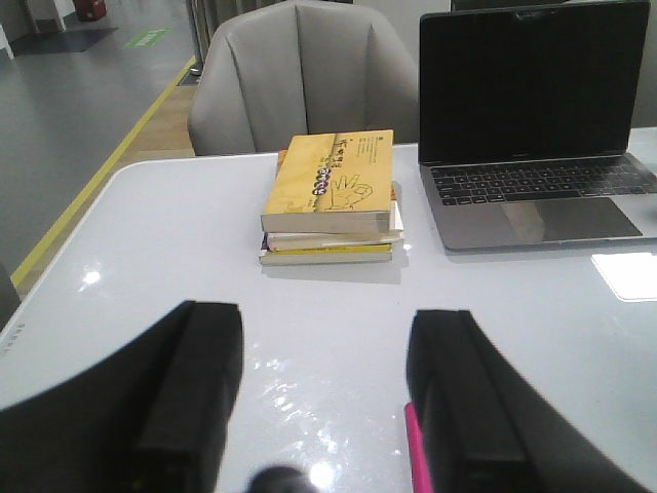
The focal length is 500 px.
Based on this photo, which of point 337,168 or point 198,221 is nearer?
point 337,168

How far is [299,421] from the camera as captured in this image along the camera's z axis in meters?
0.414

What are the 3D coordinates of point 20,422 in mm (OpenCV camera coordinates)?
(-41, 26, 67)

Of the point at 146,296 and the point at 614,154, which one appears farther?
the point at 614,154

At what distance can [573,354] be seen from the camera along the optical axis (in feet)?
1.484

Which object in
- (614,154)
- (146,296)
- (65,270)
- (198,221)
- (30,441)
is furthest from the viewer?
(614,154)

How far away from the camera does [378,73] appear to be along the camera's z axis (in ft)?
3.326

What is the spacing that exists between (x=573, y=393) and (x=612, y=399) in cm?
2.9

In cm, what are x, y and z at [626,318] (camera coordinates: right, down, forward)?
(28.3, 9.1, 48.4)

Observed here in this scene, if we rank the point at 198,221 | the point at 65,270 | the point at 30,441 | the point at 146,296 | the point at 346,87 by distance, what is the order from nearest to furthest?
1. the point at 30,441
2. the point at 146,296
3. the point at 65,270
4. the point at 198,221
5. the point at 346,87

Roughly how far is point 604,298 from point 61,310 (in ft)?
1.855

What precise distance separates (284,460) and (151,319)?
0.722ft

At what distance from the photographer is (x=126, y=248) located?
63.8 cm

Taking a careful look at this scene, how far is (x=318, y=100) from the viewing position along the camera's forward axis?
1079 mm

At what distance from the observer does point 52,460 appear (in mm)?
60

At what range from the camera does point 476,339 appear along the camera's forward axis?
3.95 inches

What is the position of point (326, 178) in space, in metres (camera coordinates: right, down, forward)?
(-0.003, -0.056, 0.617)

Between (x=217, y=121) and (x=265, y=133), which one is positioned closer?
(x=217, y=121)

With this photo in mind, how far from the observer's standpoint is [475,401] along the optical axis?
8.2cm

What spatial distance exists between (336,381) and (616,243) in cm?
36.4

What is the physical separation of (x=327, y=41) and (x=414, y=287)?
66.6 centimetres

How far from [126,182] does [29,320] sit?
11.69 inches

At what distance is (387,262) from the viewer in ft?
1.896
